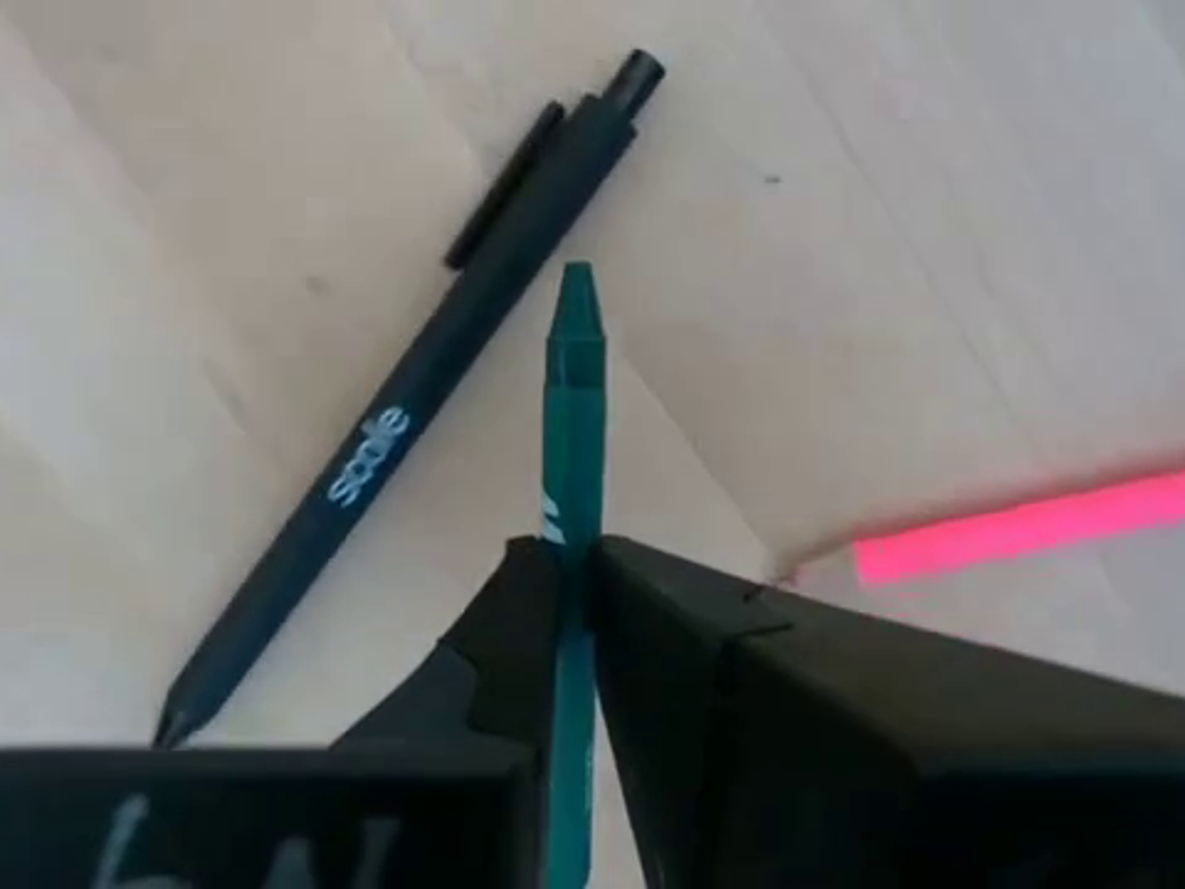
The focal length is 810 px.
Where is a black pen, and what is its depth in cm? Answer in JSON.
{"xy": [571, 149], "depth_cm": 12.3}
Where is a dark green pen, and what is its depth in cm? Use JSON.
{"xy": [578, 344], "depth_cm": 10.0}
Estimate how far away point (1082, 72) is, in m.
0.122
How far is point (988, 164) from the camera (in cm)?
12.6
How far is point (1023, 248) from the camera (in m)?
0.129
